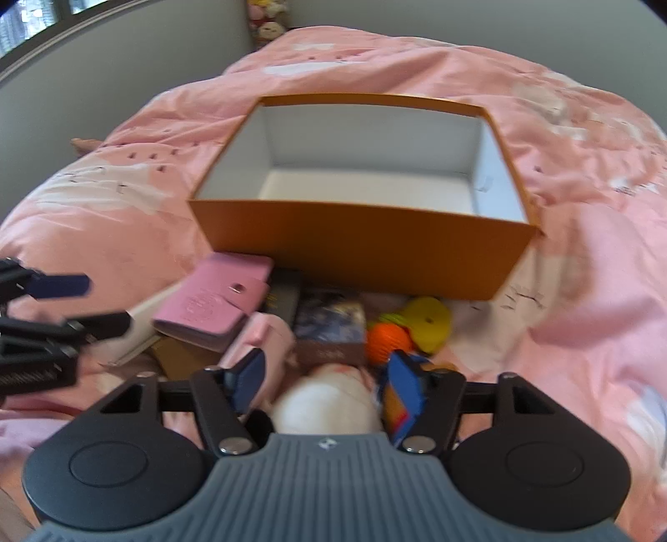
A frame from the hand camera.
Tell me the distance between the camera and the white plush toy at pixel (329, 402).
19.1 cm

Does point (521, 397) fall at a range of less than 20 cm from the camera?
yes

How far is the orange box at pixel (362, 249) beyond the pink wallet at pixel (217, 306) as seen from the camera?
4.3 cm

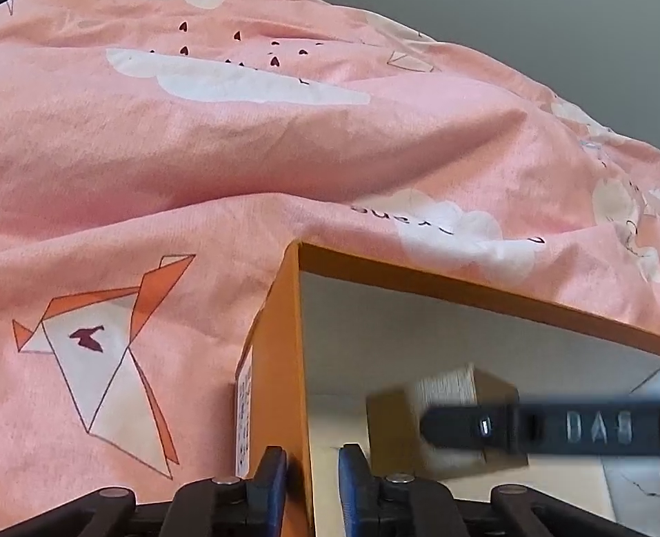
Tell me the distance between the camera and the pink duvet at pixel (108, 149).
29.3 cm

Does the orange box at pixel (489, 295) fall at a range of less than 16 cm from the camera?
no

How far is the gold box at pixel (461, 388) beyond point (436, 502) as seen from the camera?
11.4 cm

